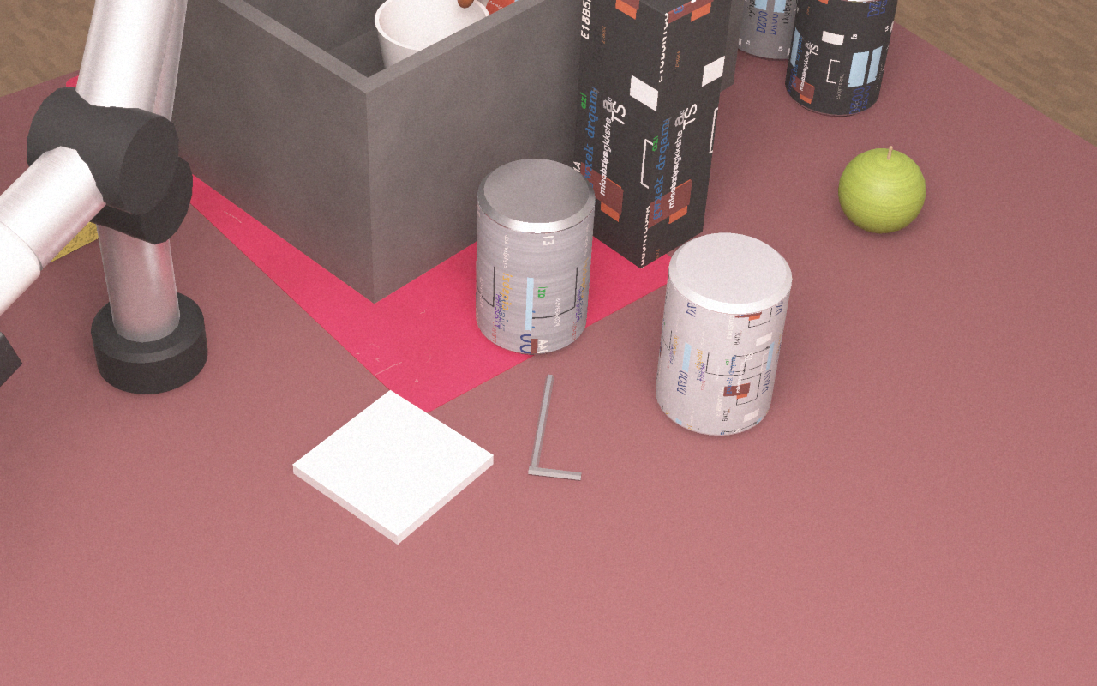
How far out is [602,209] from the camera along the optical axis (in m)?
1.214

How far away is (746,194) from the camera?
4.205 ft

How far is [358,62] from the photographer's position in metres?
1.382

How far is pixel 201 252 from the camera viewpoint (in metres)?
1.210

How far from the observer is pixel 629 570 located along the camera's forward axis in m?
1.015

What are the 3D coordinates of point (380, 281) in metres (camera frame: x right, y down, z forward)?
(-0.112, -0.041, 1.168)

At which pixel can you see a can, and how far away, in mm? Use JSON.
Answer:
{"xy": [722, 333], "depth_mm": 1035}

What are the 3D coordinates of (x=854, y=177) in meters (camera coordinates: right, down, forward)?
(0.214, -0.115, 1.226)

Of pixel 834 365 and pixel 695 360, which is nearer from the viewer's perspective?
pixel 695 360

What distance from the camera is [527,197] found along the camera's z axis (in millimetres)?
1089

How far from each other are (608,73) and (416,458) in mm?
284

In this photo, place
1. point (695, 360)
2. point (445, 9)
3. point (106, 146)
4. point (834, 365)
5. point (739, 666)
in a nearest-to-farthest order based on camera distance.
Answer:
1. point (106, 146)
2. point (739, 666)
3. point (695, 360)
4. point (834, 365)
5. point (445, 9)

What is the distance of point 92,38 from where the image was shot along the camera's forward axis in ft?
3.026

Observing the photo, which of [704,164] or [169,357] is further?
[704,164]

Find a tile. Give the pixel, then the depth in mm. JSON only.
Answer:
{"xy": [393, 466], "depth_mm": 1058}

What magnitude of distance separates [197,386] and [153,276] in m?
0.088

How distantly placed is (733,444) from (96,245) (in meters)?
0.463

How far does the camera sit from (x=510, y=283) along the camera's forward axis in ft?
3.616

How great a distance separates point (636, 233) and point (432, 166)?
0.151m
